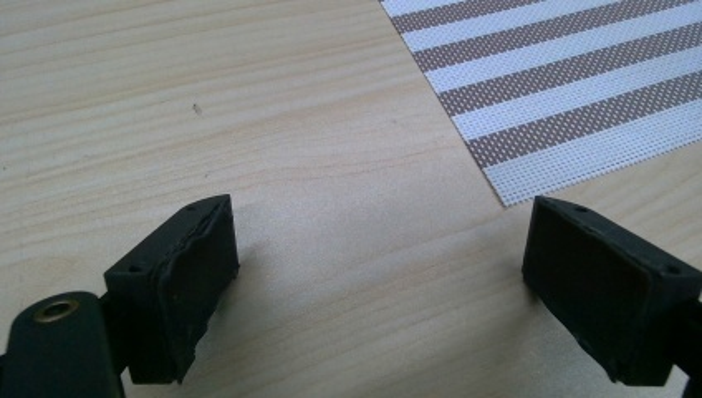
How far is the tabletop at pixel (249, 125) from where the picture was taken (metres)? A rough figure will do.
~0.12 metres
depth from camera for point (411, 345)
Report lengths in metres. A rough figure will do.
~0.09 metres
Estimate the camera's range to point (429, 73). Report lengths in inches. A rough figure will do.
~5 inches
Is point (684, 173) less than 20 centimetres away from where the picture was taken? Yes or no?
yes
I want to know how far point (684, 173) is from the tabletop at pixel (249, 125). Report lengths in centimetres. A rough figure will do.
~15 centimetres
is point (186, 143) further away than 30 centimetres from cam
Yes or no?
no
